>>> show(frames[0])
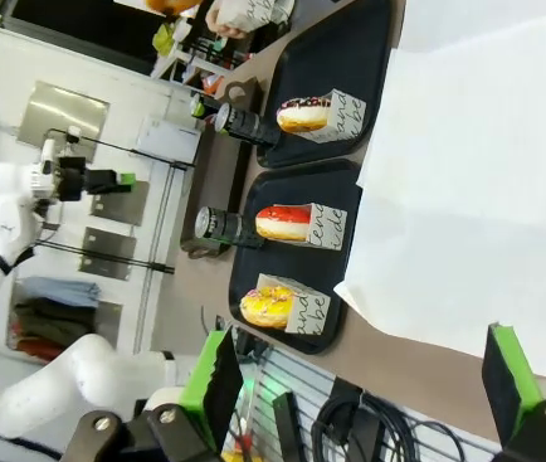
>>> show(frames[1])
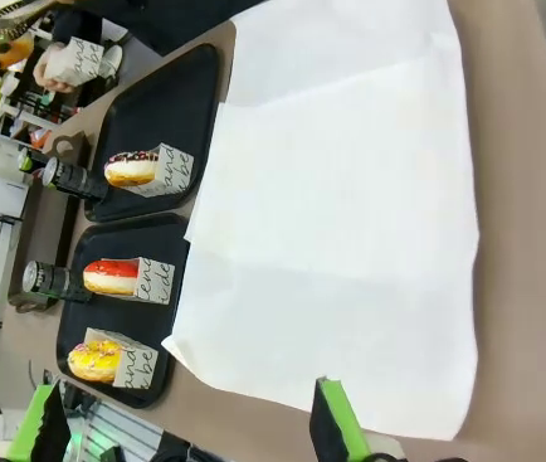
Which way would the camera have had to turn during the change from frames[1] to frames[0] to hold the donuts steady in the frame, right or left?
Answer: Right
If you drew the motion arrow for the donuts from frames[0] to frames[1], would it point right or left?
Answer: Left
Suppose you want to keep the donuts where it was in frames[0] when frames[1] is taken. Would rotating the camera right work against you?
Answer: Yes
